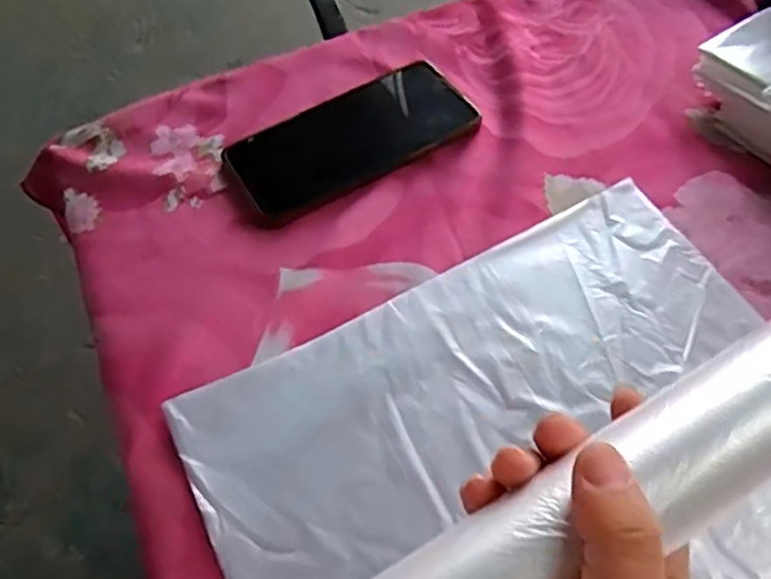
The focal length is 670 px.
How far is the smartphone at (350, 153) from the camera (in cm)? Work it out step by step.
Edges: (242, 191), (458, 91)
Physical size across the line of sight ≈ 16.1 cm
Apparent size = √((458 − 242)² + (191 − 91)²) = 238 px
Depth = focal length × physical size ÷ apparent size = 670 × 16.1 ÷ 238 = 45.3 cm
